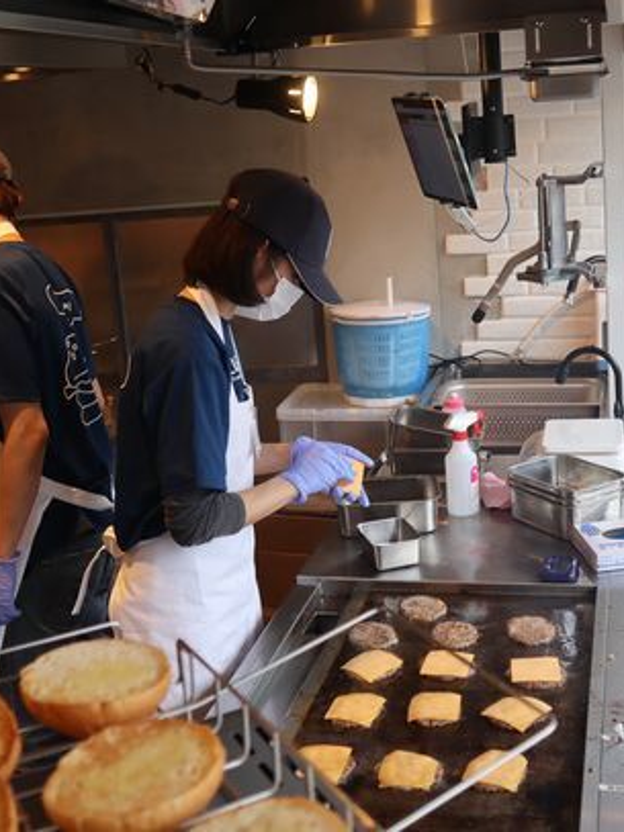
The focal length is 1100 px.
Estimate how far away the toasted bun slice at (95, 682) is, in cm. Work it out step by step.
Edge pixels: (24, 707), (169, 661)
True size ≈ 13.9 cm
Apparent size = √((169 − 24)² + (707 − 661)²) = 152 px
Depth = focal length × true size / apparent size = 1100 × 13.9 / 152 = 100.6 cm
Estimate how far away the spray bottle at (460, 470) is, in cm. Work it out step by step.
Edge pixels: (462, 410), (462, 517)
True size ≈ 25.4 cm
Apparent size = 517 − 410 = 107 px
Depth = focal length × true size / apparent size = 1100 × 25.4 / 107 = 261.1 cm
